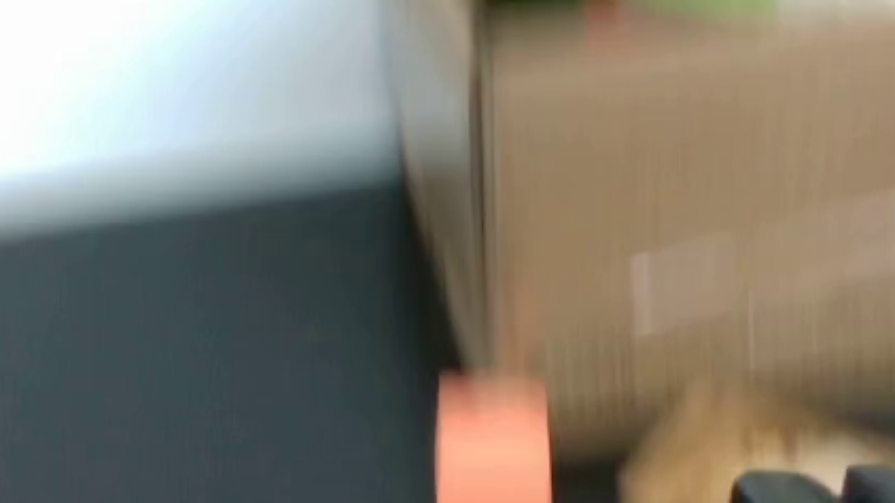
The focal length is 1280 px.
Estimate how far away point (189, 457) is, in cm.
47.8
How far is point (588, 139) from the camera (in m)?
0.390
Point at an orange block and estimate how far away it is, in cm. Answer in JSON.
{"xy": [490, 419], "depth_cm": 44.9}
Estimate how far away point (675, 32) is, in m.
0.394
